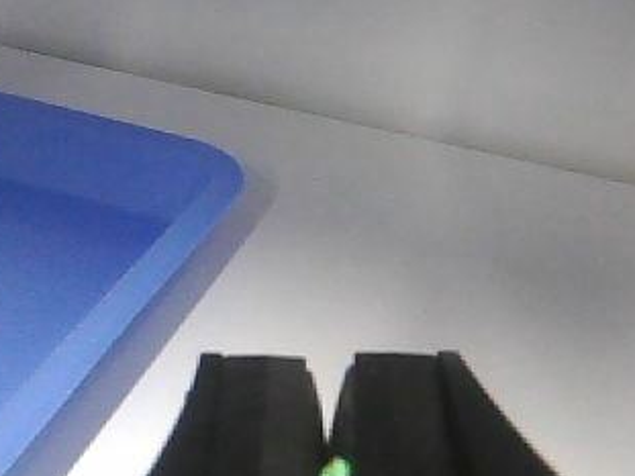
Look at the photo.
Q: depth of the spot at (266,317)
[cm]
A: 38.8 centimetres
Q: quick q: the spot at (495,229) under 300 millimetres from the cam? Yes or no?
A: no
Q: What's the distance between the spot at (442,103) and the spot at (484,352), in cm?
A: 20.1 centimetres
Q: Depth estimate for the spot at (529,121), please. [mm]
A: 543 millimetres
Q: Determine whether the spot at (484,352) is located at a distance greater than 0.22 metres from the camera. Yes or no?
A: yes
